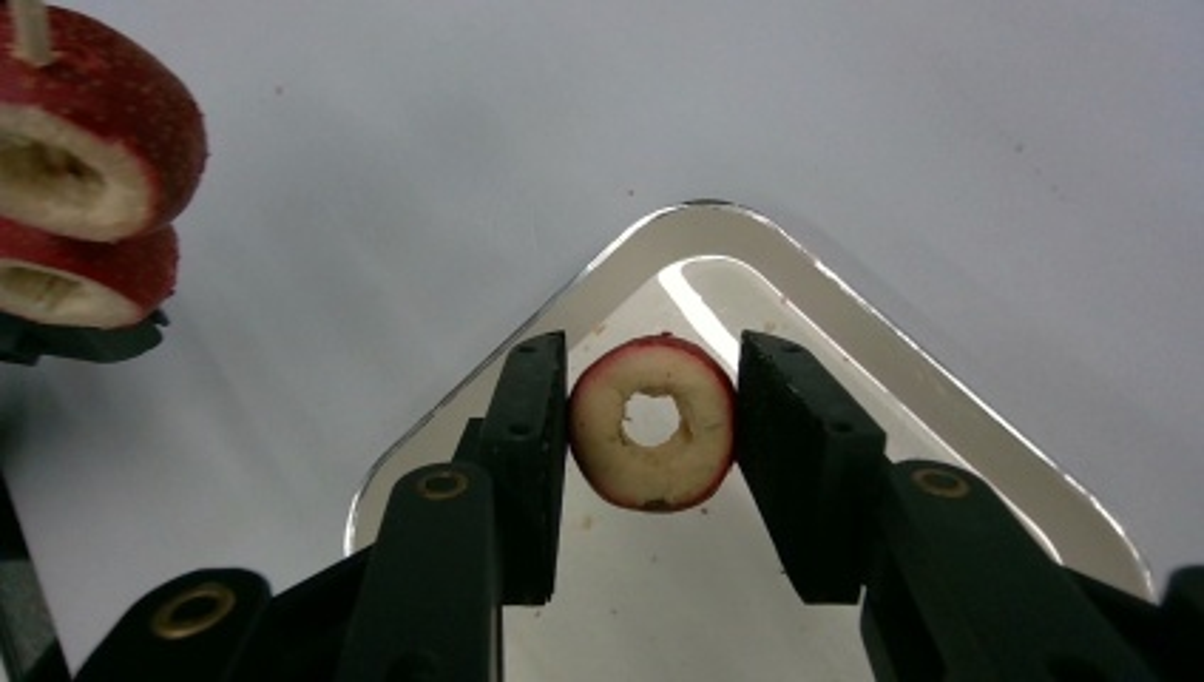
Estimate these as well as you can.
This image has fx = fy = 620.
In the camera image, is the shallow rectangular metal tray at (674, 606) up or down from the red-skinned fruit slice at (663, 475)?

Down

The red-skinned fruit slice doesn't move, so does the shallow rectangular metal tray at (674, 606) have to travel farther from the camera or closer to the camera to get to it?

Closer

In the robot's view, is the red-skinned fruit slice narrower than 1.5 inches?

Yes

